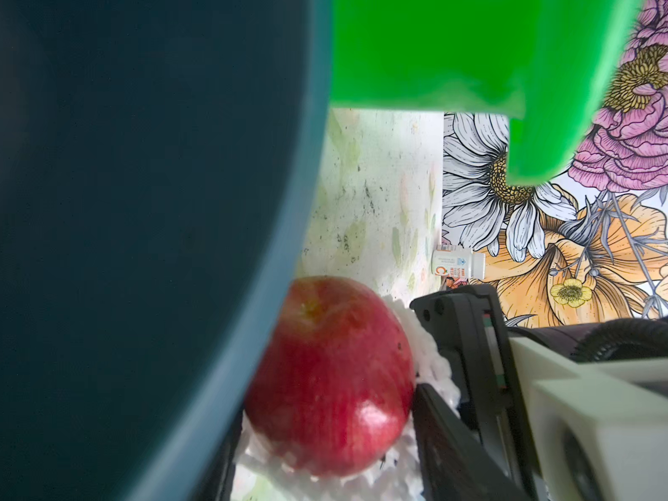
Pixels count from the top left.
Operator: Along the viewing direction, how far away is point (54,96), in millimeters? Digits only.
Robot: 47
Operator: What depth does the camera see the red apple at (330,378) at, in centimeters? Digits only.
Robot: 8.5
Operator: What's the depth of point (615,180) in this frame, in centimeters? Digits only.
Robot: 52.1
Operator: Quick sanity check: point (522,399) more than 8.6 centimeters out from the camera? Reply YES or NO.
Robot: YES
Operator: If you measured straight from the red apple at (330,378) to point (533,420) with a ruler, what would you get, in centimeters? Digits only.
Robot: 6.2
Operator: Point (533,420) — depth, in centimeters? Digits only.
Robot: 8.7
